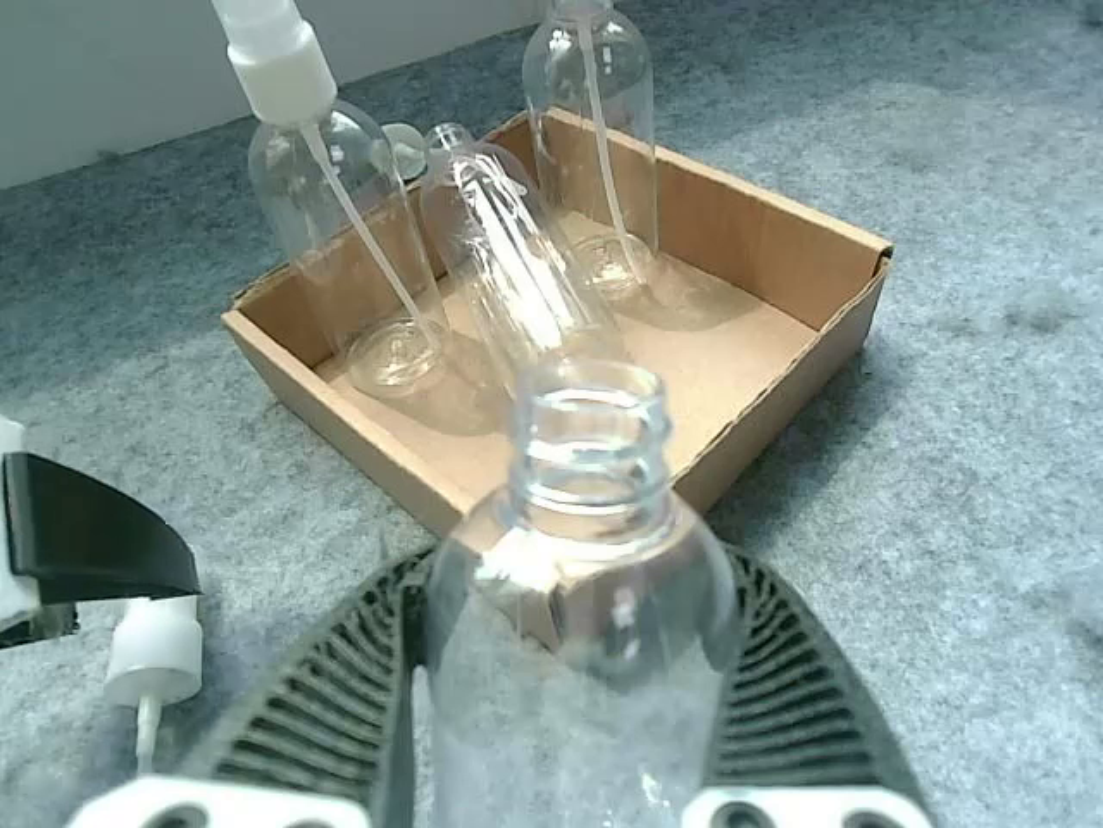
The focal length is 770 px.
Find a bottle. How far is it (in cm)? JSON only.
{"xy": [588, 59], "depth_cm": 23.2}
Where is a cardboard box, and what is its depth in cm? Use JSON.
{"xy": [786, 280], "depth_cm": 27.2}
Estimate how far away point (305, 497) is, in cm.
25.3
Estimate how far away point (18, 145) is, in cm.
38.7
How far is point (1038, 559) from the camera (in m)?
0.21
